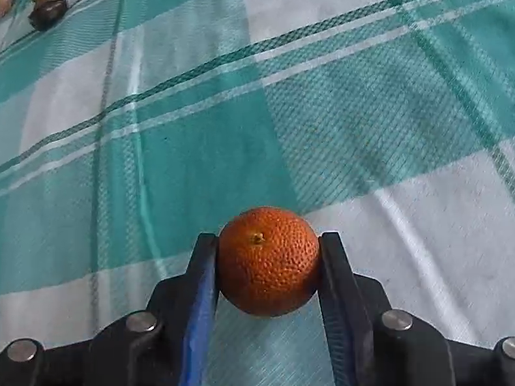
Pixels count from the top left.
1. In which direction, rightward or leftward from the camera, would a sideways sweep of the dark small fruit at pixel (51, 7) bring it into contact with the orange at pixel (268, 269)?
rightward
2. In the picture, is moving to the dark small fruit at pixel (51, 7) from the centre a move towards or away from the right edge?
away from
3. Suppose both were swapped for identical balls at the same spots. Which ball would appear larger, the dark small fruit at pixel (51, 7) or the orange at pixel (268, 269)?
the orange
